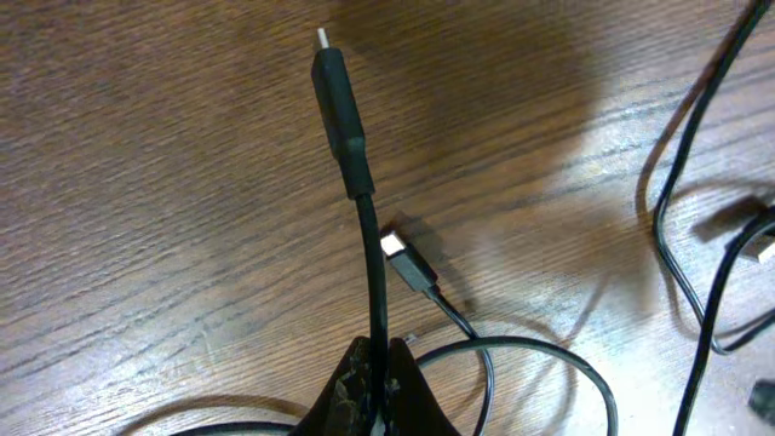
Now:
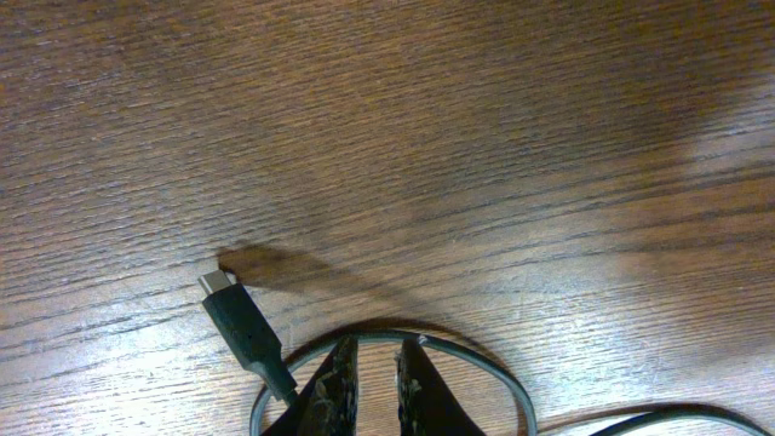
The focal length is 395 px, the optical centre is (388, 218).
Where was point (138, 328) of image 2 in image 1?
[48, 366]
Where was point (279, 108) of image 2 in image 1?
[141, 129]
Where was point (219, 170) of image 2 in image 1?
[96, 197]
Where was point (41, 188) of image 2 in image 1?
out of view
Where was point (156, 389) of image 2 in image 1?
[83, 422]
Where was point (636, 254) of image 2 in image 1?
[513, 211]
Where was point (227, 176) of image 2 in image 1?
[105, 202]
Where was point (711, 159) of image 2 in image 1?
[557, 115]
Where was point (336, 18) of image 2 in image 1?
[177, 36]
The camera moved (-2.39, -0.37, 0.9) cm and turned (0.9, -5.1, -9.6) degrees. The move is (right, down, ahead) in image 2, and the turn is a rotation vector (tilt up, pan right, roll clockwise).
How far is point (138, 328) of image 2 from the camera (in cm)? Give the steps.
Match in image 1: (48, 366)
Lens distortion: small
Without the rotation = (48, 366) rotated by (-0.9, 5.1, 9.6) degrees = (85, 310)
Disparity in x = 85 - 138 = -53 px
Pixels from centre = 85 - 388 = -303 px
Depth = (focal length × move right - pixels from centre × move ahead) / disparity = (395 × (-2.39) - (-303) × 0.9) / (-53) = (-944.05 - (-272.7)) / (-53) = -671.35 / (-53) = 12.7 cm
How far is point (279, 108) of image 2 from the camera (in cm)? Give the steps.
Match in image 1: (141, 129)
Lens distortion: small
Without the rotation = (141, 129) rotated by (-0.9, 5.1, 9.6) degrees = (205, 105)
Disparity in x = 205 - 279 = -74 px
Pixels from centre = 205 - 388 = -183 px
Depth = (focal length × move right - pixels from centre × move ahead) / disparity = (395 × (-2.39) - (-183) × 0.9) / (-74) = (-944.05 - (-164.7)) / (-74) = -779.35 / (-74) = 10.5 cm
